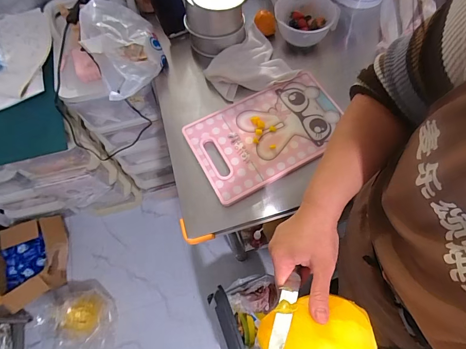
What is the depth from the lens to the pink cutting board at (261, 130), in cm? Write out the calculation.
Edges: (202, 170), (334, 101)
Actual span across the view ≈ 35.0 cm
Span in pixels = √((334 − 202)² + (170 − 101)²) = 149 px
Focal length ≈ 310 px
Distance = focal length × actual span ÷ span in pixels = 310 × 35.0 ÷ 149 = 72.8 cm
